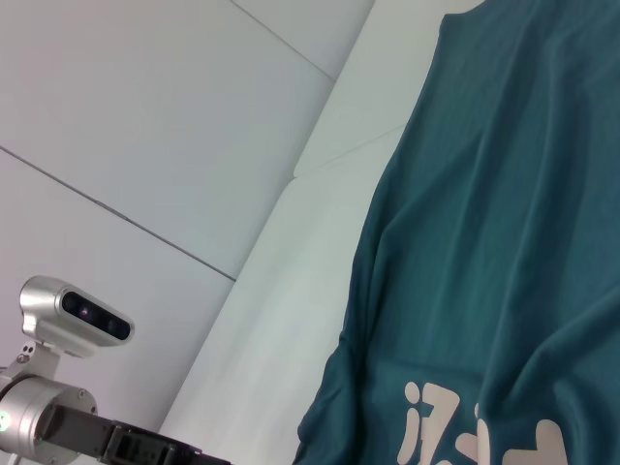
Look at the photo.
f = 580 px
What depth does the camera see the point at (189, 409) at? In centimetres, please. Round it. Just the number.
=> 80
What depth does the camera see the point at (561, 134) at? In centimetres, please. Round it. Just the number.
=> 39
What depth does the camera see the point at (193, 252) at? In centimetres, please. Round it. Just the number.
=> 93
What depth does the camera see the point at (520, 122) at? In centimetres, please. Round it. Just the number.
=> 45
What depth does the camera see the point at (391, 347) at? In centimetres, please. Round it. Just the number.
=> 44
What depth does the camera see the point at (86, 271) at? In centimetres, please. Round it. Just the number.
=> 86
